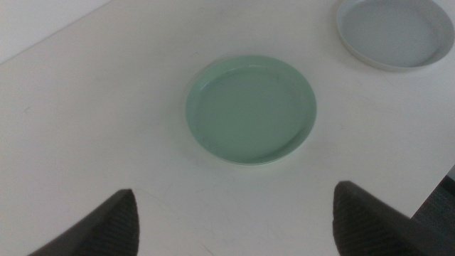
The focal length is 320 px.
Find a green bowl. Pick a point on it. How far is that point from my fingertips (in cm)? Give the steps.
Where the fingertips would meet: pixel (241, 207), depth ≈ 11.9 cm
Green bowl: pixel (250, 109), depth ≈ 48.3 cm
Ahead = object depth − fingertip depth = 48.3 − 11.9 = 36.4 cm
Right of the fingertips ≈ 2.6 cm
Down from the fingertips ≈ -5.9 cm
Straight-line distance = √(ahead² + right² + down²) = √(36.4² + 2.6² + (-5.9)²) = 37.0 cm
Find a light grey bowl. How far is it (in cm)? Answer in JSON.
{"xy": [397, 34], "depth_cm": 54.5}
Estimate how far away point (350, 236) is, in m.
0.105
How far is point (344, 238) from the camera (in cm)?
10.9
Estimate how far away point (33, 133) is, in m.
0.480
